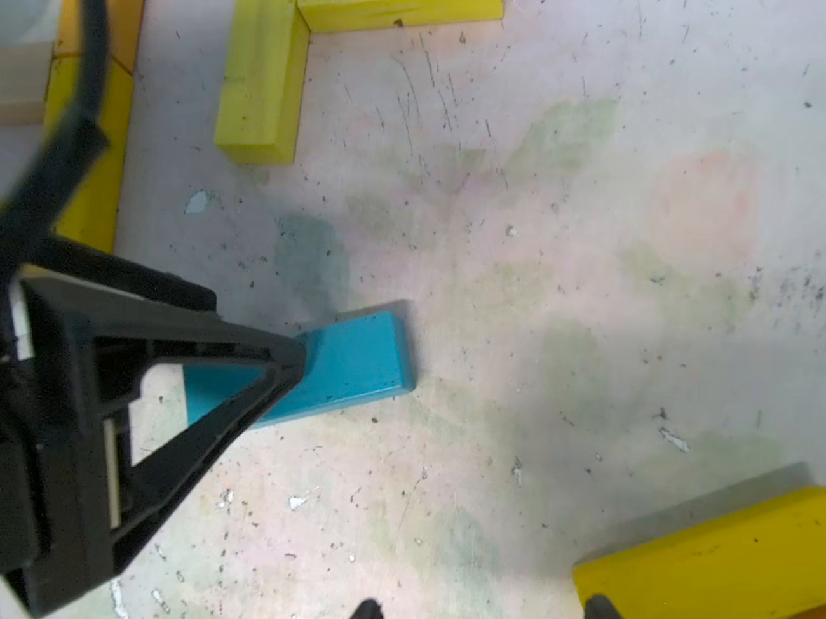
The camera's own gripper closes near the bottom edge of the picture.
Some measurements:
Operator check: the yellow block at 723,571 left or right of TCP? right
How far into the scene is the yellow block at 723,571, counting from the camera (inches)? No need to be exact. about 6 in
